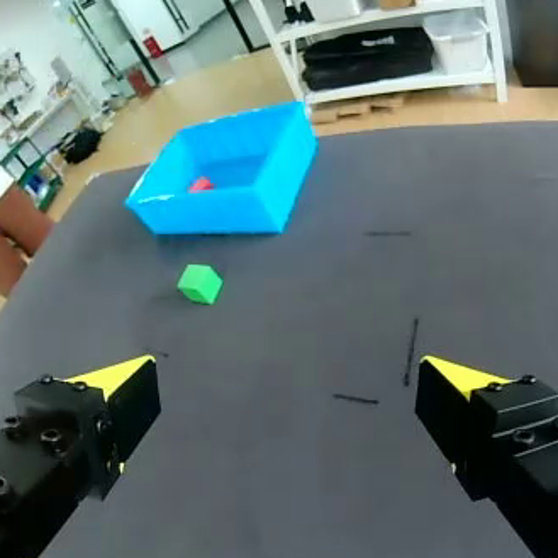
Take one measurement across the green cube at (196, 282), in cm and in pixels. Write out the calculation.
Real size ≈ 4.4 cm
Opposite edges: (182, 275), (219, 293)
Size in the image = sqrt((219 - 182)^2 + (293 - 275)^2) = 41 px
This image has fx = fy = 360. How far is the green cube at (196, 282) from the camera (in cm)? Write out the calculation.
Depth = focal length * real size / size in the image = 360 * 4.4 / 41 = 38.6 cm
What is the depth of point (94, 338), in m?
0.410
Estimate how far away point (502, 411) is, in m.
0.062
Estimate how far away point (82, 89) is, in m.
3.614
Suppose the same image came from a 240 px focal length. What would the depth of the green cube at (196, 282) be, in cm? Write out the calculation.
Depth = focal length * real size / size in the image = 240 * 4.4 / 41 = 25.8 cm
